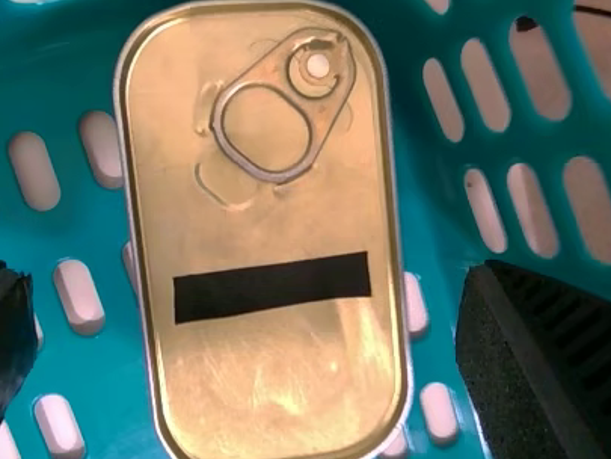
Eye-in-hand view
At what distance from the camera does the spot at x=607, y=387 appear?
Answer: It's roughly 3.2 inches from the lens.
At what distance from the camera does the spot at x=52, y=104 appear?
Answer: It's roughly 6.1 inches from the lens.
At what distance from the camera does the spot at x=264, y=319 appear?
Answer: It's roughly 5.0 inches from the lens.
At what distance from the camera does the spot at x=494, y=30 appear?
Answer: It's roughly 5.1 inches from the lens.
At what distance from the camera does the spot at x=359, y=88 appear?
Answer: It's roughly 5.0 inches from the lens.
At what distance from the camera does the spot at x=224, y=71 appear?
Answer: It's roughly 4.8 inches from the lens.
